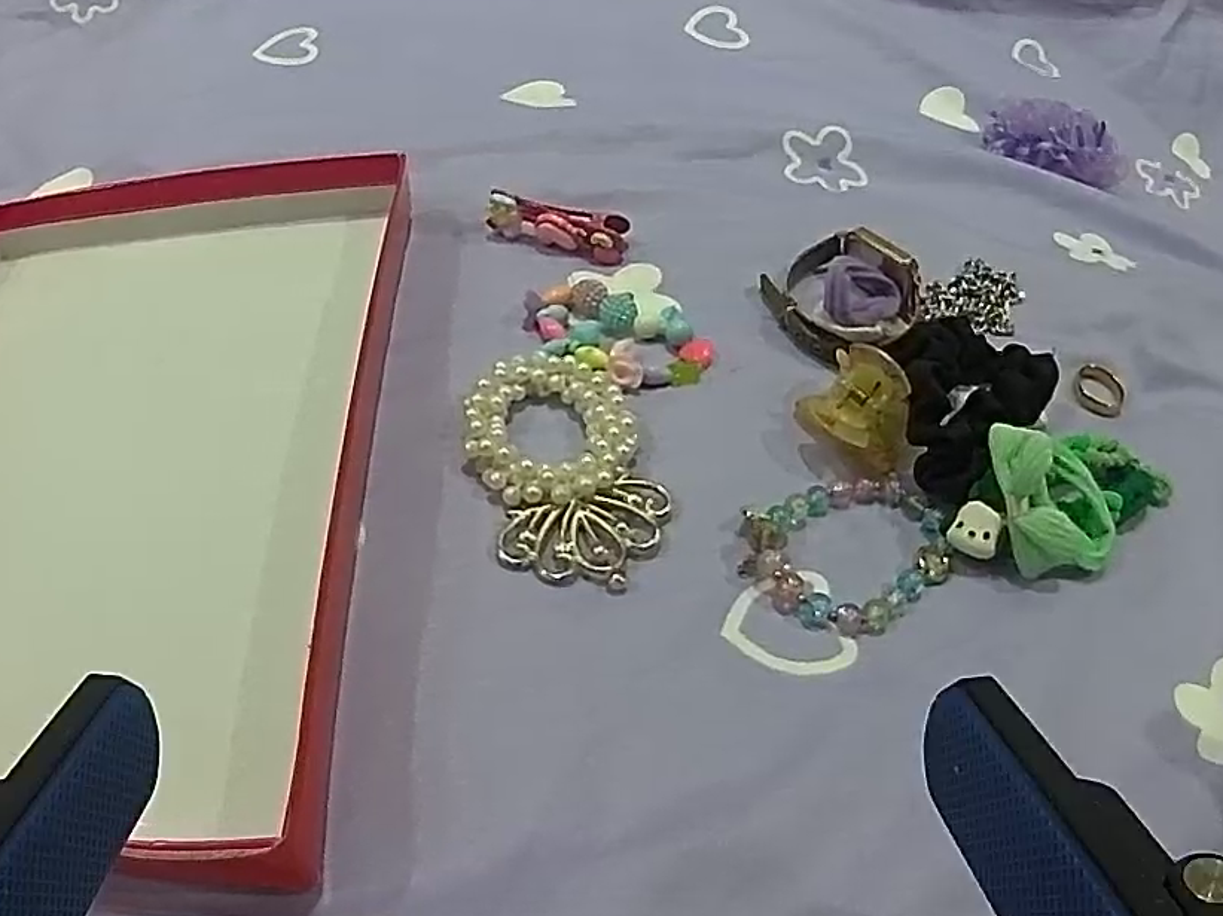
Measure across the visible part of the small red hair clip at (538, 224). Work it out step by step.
Actual span ≈ 6.0 cm
Opposite edges: (485, 214), (627, 243)
Span in pixels = √((627 - 485)² + (243 - 214)²) = 145 px
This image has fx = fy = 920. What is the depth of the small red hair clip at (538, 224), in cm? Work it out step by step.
Distance = focal length · actual span / span in pixels = 920 · 6.0 / 145 = 38.1 cm
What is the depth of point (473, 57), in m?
0.455
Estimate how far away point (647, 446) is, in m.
0.288
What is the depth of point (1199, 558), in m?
0.244
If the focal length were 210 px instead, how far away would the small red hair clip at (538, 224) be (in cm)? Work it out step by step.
Distance = focal length · actual span / span in pixels = 210 · 6.0 / 145 = 8.7 cm
